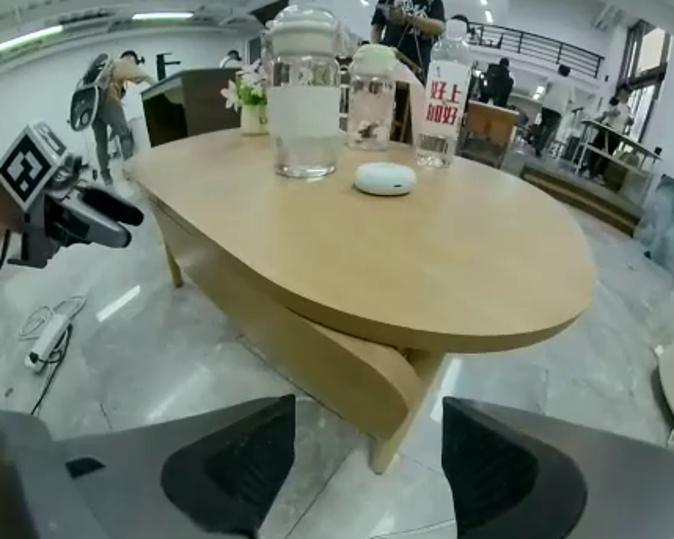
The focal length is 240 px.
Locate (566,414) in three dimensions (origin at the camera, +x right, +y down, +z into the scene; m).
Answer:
(0.592, 0.375, 0.386)

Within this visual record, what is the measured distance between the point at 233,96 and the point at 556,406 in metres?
1.141

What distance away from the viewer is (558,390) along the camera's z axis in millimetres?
442

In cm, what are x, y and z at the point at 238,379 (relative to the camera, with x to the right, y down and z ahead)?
(-24.6, 26.2, 52.9)

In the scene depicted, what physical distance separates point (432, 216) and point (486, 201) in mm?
101

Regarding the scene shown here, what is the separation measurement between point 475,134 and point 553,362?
2878 mm

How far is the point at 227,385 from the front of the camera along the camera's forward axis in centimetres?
51.5

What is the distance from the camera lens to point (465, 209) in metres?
0.208

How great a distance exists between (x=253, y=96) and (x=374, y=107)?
328 millimetres

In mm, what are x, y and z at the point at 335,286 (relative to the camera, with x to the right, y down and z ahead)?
(-1, 9, 119)

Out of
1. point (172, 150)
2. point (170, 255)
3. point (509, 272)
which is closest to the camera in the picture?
point (509, 272)

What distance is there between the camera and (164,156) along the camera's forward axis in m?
0.449

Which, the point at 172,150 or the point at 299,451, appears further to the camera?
the point at 172,150

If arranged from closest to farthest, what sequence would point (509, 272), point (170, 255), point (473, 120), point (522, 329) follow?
point (522, 329), point (509, 272), point (170, 255), point (473, 120)

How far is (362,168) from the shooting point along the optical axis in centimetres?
22.3

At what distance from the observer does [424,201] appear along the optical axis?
0.705 feet

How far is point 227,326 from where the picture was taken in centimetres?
66.0

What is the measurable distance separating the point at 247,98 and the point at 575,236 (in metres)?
0.687

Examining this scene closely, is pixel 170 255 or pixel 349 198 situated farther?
pixel 170 255

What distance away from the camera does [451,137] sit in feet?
1.026

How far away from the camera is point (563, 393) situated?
431 mm

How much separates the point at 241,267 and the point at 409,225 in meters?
0.121

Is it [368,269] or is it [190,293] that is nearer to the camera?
[368,269]
